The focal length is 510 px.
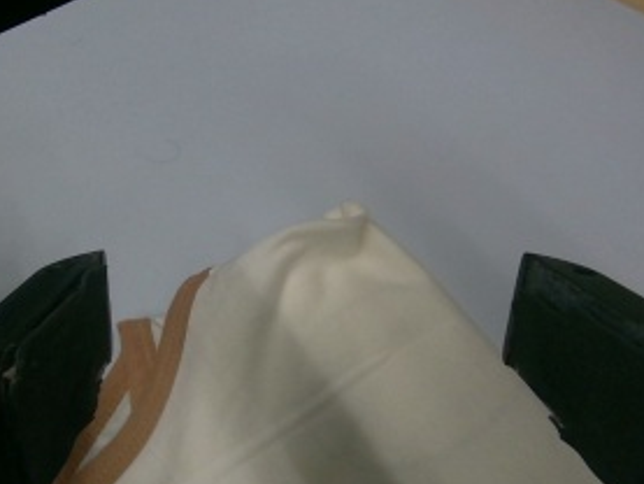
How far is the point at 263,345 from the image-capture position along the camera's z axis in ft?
0.569

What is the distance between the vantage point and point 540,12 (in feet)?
0.893

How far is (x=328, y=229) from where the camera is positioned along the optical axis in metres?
0.173

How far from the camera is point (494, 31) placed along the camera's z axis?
268 mm

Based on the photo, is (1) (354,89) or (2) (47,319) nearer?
(2) (47,319)

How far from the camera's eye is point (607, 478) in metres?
0.077

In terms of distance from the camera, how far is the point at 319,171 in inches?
8.86

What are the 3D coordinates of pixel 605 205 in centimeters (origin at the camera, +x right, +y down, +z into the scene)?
(10.5, -1.3, 20.4)

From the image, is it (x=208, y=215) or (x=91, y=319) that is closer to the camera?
(x=91, y=319)

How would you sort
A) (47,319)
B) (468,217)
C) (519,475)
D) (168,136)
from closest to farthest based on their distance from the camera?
(47,319) → (519,475) → (468,217) → (168,136)

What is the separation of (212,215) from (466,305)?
108mm

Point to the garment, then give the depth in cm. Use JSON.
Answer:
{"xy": [347, 359], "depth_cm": 17.4}

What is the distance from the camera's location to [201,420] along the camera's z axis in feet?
0.544

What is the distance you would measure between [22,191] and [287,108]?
0.448ft

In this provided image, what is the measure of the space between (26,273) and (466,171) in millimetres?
192

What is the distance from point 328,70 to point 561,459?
0.641 feet

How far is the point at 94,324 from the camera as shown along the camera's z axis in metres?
0.081

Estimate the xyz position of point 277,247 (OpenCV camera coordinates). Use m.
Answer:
(-0.015, 0.002, 0.171)
